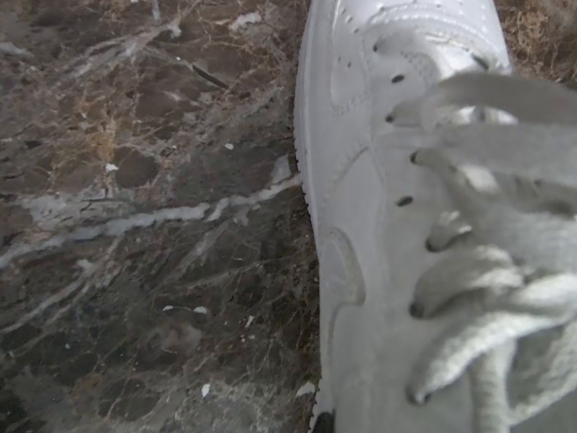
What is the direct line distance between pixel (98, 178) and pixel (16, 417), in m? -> 0.084 metres.
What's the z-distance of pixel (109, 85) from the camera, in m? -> 0.166 metres.
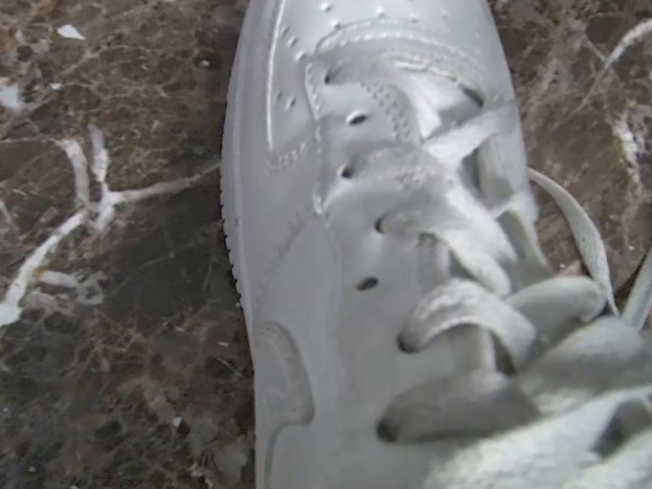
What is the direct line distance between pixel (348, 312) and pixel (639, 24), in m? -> 0.241 metres.
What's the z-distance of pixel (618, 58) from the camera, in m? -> 0.242 metres.
